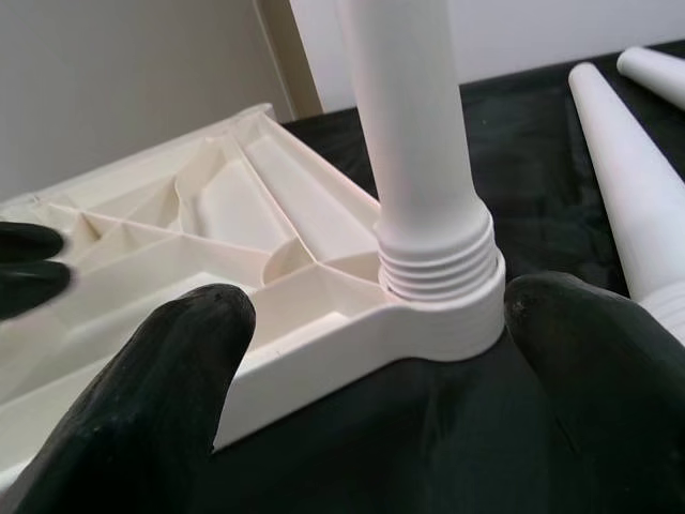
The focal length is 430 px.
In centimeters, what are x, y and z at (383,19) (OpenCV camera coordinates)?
(1.2, -6.9, 12.6)

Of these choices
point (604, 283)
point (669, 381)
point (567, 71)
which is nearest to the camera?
point (669, 381)

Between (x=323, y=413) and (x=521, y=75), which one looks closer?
(x=323, y=413)

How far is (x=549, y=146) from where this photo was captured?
1.074 feet

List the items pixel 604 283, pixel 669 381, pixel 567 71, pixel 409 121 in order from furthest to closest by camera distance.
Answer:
pixel 567 71
pixel 604 283
pixel 409 121
pixel 669 381

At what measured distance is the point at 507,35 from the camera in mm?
467

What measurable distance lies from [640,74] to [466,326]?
31.5cm

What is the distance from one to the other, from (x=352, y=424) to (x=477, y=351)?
59 mm

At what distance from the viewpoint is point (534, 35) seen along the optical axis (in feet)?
1.50

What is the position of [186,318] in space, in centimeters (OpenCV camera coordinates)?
(-2.7, 1.1, 7.6)

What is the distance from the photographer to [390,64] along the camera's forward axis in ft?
0.43

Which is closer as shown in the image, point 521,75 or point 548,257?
point 548,257

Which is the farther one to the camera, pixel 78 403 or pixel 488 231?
pixel 488 231

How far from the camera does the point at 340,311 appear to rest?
20.5 cm

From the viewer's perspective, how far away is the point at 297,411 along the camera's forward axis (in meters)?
0.18

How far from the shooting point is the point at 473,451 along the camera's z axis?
0.483 feet

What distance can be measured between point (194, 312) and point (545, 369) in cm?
6.9

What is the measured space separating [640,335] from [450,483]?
0.321ft

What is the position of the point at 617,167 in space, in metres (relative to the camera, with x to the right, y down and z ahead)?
(0.146, -0.046, 0.227)

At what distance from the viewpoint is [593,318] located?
7.2 cm

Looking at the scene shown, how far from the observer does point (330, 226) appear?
0.27 m

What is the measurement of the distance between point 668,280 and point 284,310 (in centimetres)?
15.6
